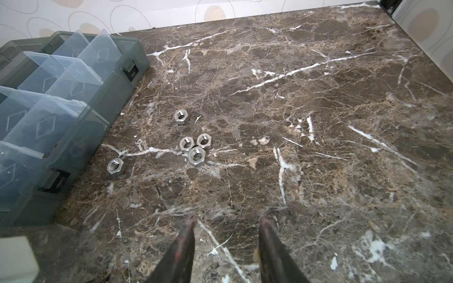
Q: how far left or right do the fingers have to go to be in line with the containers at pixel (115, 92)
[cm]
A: 18.2 cm left
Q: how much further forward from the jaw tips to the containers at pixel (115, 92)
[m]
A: around 0.198 m
